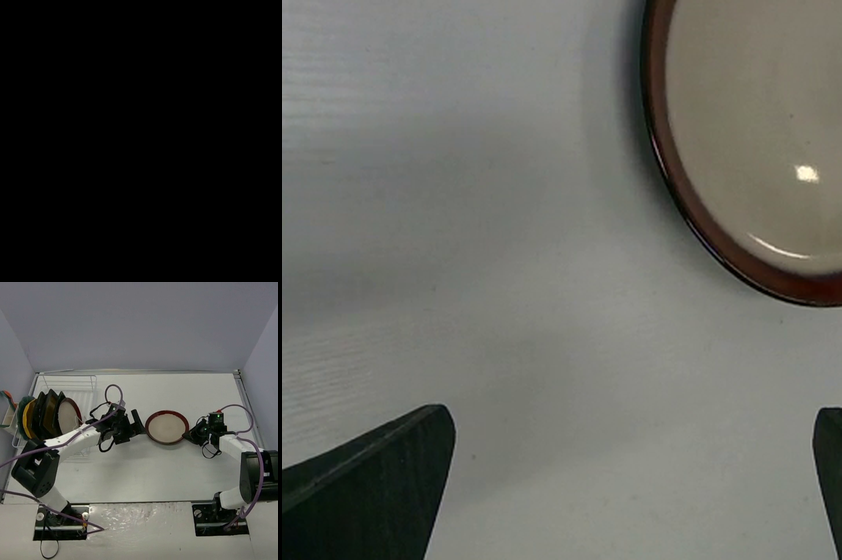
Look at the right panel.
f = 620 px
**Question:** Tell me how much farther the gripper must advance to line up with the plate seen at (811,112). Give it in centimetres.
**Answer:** 19.2 cm

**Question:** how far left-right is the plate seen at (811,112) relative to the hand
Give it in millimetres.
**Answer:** right by 79 mm

